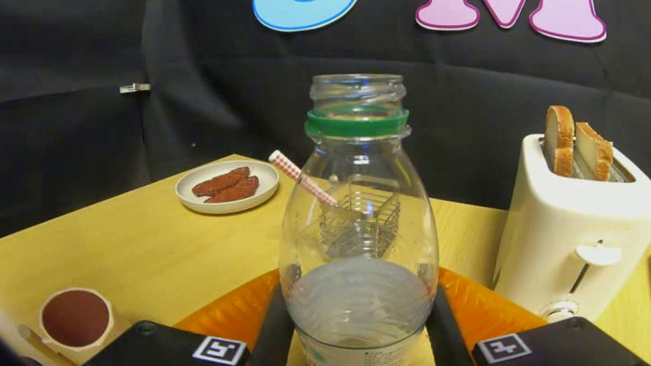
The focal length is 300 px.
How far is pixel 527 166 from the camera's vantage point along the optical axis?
8.47 inches

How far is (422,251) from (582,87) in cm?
49.2

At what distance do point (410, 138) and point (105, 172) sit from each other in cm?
102.9

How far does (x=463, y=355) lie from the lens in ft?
0.232

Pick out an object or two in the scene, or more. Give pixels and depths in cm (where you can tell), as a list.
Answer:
- white toaster (577, 228): 14.9 cm
- orange mat (228, 312): 10.4 cm
- wooden table (149, 256): 37.8 cm
- clear plastic bottle (358, 238)
- red-and-white striped straw (297, 175)

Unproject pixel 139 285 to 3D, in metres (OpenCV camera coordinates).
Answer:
(-0.239, 0.156, 0.315)

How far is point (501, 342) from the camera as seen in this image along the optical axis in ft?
0.218

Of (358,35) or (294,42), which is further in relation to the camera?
(294,42)

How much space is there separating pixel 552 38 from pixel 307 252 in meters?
0.521

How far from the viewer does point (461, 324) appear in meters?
0.089

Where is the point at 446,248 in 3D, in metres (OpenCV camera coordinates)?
(0.153, 0.101, 0.366)

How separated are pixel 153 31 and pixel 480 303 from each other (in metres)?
1.199

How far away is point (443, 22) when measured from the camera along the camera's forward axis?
1.371ft

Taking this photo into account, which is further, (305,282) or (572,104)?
(572,104)

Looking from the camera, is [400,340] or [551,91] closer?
[400,340]

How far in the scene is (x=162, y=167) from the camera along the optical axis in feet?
3.379

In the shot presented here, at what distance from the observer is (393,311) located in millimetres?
97

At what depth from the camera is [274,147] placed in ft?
2.484
